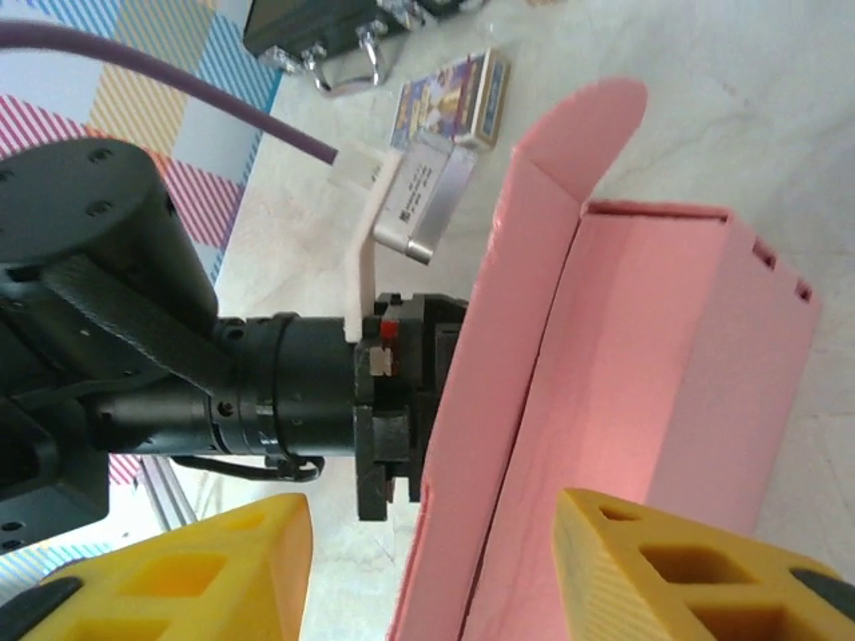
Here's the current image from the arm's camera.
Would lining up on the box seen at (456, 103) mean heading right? Yes.
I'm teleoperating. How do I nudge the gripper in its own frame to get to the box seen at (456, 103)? Right by 0.019 meters; up by 0.050 meters; forward by 0.296 meters.
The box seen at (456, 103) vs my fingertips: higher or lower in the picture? Higher.
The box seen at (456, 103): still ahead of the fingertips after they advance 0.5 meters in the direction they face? No.
